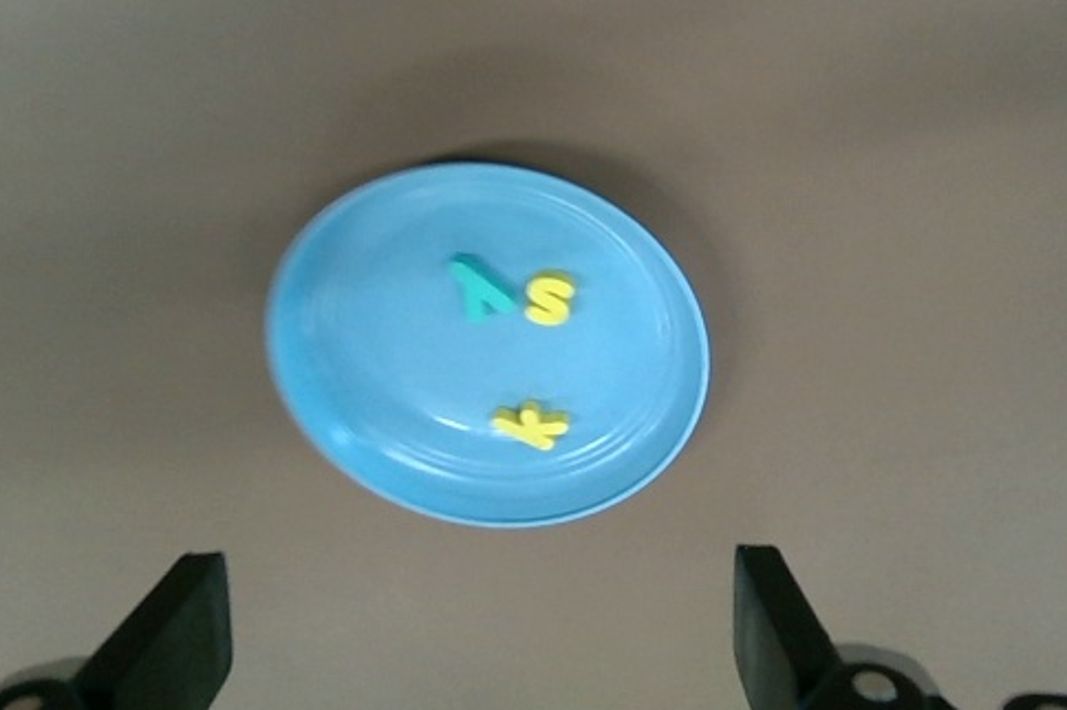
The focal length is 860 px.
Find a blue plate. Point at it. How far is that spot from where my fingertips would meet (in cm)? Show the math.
Where the fingertips would meet: pixel (486, 564), depth: about 16.4 cm
Blue plate: pixel (486, 395), depth: about 41.4 cm
Forward = object depth - fingertip depth = 41.4 - 16.4 = 25.0 cm
Right of the fingertips: about -1.6 cm
Down from the fingertips: about 1.3 cm
Distance = sqrt(forward^2 + right^2 + down^2) = sqrt(25.0^2 + (-1.6)^2 + 1.3^2) = 25.1 cm
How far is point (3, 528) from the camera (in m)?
0.496
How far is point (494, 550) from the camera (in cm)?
47.4
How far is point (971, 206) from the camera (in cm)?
35.4
